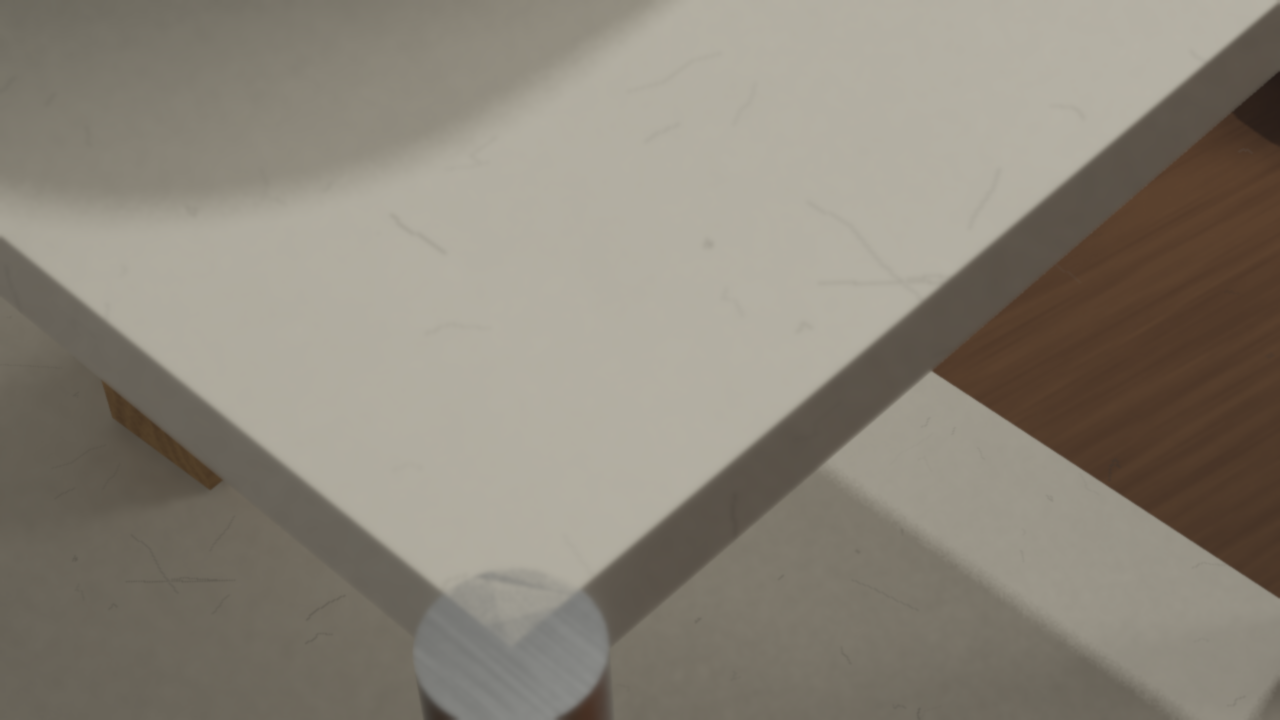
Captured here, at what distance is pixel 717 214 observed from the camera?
25.7 cm

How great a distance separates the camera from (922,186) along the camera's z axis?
259mm

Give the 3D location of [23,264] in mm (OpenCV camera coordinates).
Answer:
(-64, -10, 258)

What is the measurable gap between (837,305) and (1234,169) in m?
0.347

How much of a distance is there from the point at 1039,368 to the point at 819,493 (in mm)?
66

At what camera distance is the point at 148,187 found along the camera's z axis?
0.861 ft

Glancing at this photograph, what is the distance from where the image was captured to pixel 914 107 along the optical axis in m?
0.267

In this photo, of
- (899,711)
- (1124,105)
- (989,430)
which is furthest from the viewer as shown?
(989,430)

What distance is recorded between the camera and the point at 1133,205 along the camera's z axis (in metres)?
0.566

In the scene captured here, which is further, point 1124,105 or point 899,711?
point 899,711

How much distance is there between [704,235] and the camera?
25.5 centimetres

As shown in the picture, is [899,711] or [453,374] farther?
[899,711]

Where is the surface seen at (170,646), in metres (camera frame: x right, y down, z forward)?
(-0.090, 0.055, 0.478)

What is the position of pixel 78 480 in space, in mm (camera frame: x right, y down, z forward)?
(-113, 24, 506)

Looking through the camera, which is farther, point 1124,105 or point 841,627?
point 841,627

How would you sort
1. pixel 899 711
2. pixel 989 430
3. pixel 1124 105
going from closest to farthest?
pixel 1124 105 < pixel 899 711 < pixel 989 430

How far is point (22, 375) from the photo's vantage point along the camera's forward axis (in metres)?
0.526

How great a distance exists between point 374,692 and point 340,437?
23.8 centimetres

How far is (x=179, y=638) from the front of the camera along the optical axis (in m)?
0.479

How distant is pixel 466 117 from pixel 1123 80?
0.070 meters

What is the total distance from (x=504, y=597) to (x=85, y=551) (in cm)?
28.6

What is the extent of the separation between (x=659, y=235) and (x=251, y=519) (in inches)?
10.21

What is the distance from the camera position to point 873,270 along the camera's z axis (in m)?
0.251
